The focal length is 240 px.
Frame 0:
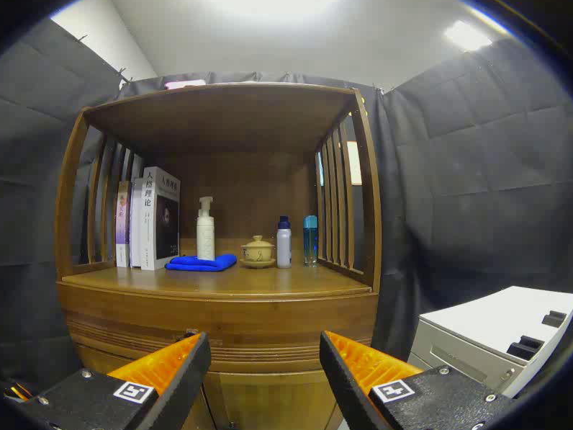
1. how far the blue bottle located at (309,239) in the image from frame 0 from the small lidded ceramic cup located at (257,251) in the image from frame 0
Just about 5.3 inches.
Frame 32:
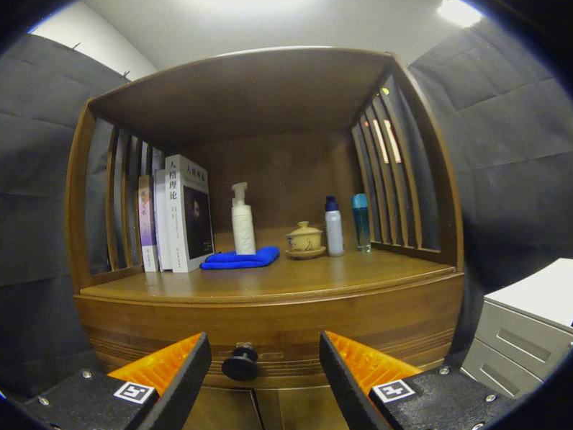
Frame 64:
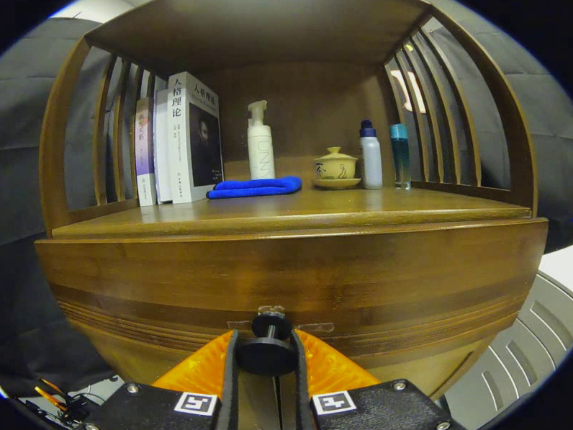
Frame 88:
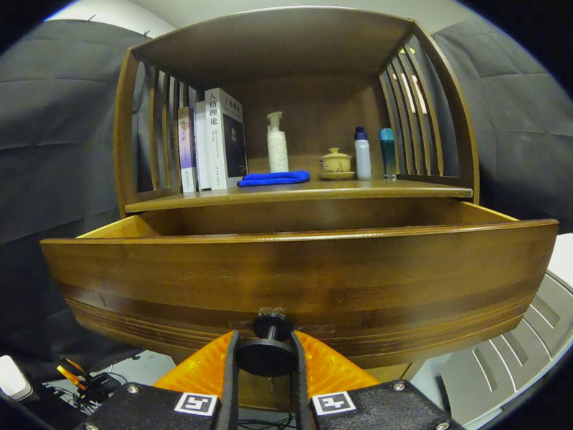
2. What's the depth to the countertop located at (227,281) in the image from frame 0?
Around 14.6 inches.
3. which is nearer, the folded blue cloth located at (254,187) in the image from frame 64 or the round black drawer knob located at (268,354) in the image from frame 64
The round black drawer knob is nearer.
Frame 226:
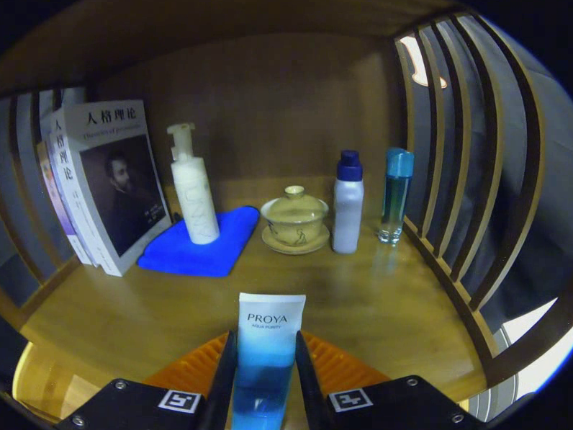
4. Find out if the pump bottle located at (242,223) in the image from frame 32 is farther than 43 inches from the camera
no
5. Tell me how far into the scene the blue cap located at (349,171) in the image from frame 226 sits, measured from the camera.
It's about 9.3 inches away.
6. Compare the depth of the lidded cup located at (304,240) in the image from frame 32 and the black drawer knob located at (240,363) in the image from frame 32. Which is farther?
My answer is the lidded cup.
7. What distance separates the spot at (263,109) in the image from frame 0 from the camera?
I'd estimate 16.6 inches.
